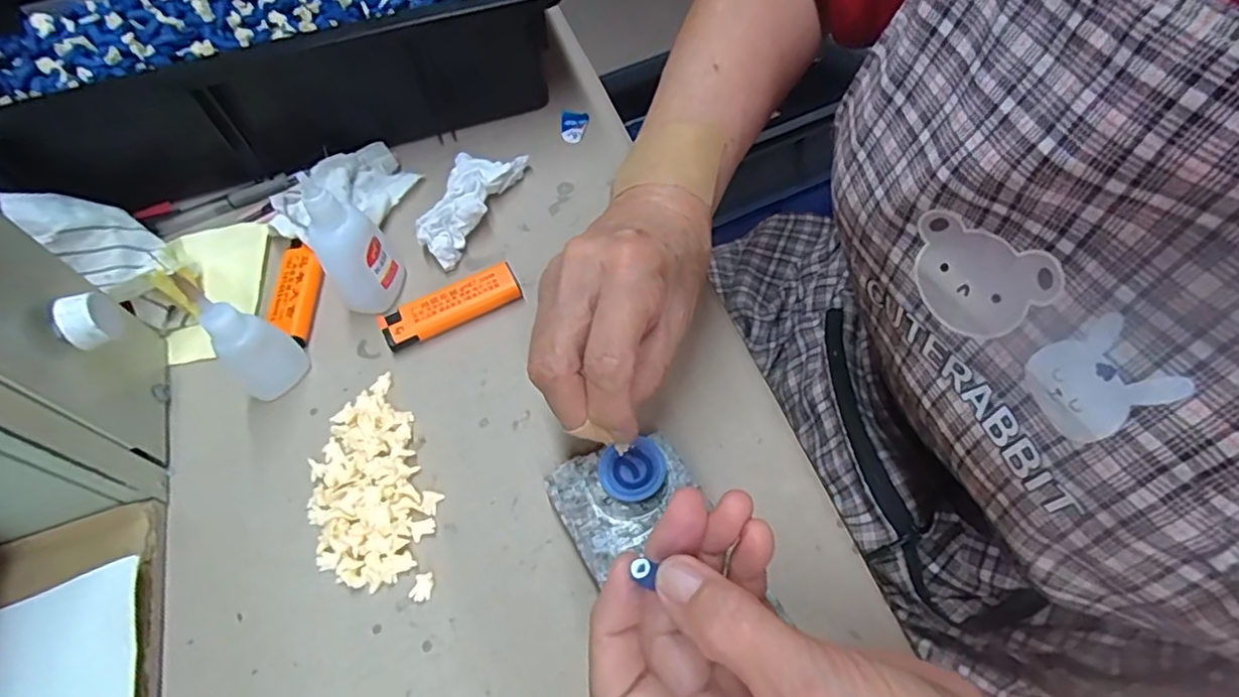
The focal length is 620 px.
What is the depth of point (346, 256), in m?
0.326
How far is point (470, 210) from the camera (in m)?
0.391
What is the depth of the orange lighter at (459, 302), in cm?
36.0
